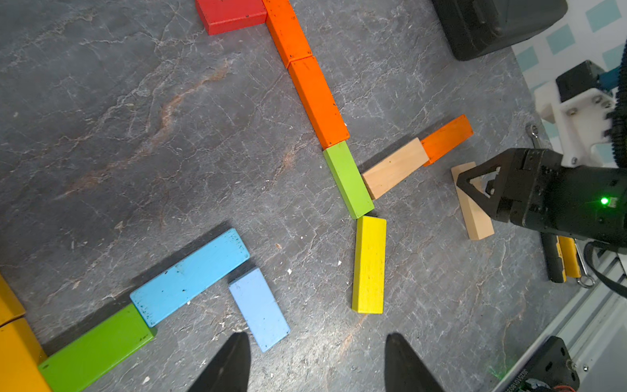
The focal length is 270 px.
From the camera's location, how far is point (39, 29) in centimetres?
21.1

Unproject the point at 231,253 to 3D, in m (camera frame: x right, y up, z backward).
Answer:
(-0.069, -0.045, -0.223)

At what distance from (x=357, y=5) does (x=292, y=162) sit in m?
0.210

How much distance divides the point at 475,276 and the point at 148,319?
0.352m

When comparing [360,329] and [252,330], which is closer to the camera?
[252,330]

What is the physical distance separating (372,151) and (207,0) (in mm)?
213

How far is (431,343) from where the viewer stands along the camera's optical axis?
0.965 feet

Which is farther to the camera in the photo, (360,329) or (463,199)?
(463,199)

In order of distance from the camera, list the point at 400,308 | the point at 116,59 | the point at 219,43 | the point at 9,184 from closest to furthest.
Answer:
the point at 9,184 < the point at 116,59 < the point at 219,43 < the point at 400,308

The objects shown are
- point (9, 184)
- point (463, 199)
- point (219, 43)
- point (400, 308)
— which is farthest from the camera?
point (463, 199)

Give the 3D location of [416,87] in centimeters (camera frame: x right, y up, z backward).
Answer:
(13.3, 13.1, -34.3)

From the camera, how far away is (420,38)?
0.359 metres

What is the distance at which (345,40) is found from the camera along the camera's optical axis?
31.4 cm

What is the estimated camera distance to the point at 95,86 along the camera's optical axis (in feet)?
0.717

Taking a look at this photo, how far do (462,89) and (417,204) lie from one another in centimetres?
18.1

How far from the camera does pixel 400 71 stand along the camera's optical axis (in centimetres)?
33.8

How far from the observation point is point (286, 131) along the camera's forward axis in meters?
0.271

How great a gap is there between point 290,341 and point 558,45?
570mm

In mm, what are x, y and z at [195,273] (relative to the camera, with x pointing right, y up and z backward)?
(-94, -57, -211)

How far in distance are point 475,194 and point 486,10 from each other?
0.708 feet

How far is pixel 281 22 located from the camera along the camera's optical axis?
273 mm

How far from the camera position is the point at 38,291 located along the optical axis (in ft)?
0.618

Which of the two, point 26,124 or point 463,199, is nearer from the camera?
point 26,124
